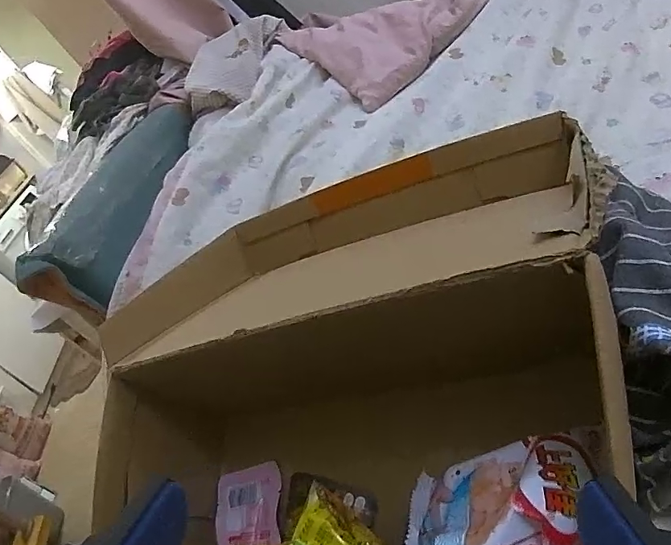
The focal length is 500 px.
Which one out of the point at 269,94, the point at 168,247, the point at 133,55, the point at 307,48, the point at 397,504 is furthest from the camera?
the point at 133,55

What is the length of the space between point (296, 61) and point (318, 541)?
31.15 inches

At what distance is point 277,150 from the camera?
2.142ft

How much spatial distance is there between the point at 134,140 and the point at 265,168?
0.271 meters

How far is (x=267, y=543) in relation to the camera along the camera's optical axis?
27.7 cm

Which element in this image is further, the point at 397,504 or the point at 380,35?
the point at 380,35

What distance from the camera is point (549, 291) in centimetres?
17.1

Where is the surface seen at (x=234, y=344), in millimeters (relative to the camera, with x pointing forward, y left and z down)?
(235, 49, 34)

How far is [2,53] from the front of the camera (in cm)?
238.1

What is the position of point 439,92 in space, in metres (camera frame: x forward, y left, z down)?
(0.585, -0.125, -0.228)

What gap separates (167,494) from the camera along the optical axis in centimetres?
9.4

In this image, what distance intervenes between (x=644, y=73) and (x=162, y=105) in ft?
2.538

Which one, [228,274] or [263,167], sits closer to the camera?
[228,274]

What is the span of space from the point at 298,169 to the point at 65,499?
1.632 m

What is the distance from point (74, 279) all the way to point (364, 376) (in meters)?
0.422

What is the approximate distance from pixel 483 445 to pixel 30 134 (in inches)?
126.72

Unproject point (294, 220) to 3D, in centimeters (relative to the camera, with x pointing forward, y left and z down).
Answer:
(40.6, 3.4, -4.3)

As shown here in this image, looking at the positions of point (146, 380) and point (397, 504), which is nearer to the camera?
point (397, 504)

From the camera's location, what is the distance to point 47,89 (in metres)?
2.564

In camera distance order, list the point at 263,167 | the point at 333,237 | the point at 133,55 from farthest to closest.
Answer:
the point at 133,55 > the point at 263,167 > the point at 333,237

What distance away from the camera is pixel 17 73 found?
2.433 metres

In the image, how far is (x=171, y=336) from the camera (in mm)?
305

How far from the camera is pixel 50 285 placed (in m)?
0.523
